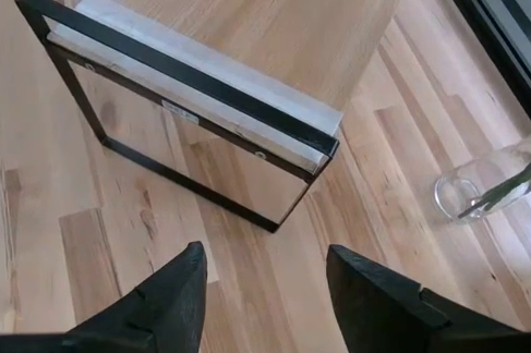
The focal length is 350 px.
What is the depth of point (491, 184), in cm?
35.7
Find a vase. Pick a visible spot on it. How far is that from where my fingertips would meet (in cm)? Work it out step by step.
Where the fingertips would meet: at (273, 256), depth ≈ 10.9 cm
Vase: at (485, 184), depth ≈ 35.2 cm
Forward = object depth − fingertip depth = 35.2 − 10.9 = 24.3 cm
Right of the fingertips ≈ 23.8 cm
Down from the fingertips ≈ -3.1 cm
Total distance = √(forward² + right² + down²) = √(24.3² + 23.8² + (-3.1)²) = 34.2 cm
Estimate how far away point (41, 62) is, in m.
0.397
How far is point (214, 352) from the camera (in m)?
0.309
